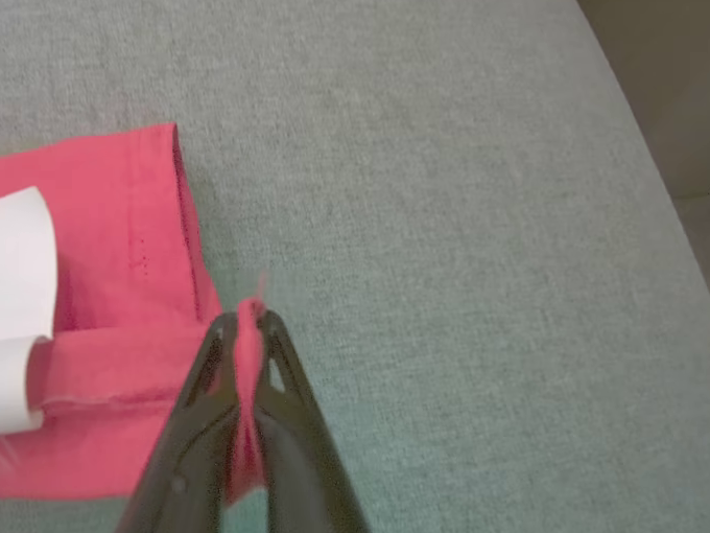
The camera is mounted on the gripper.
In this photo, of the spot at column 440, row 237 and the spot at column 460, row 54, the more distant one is the spot at column 460, row 54.
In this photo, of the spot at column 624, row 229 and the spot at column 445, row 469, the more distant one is the spot at column 624, row 229.
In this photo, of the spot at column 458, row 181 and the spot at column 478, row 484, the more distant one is the spot at column 458, row 181.
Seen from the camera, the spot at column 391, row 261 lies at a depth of 19.0 cm.
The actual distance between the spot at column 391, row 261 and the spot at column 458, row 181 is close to 4.7 cm.
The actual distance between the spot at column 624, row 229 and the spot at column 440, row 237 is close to 8.6 cm.
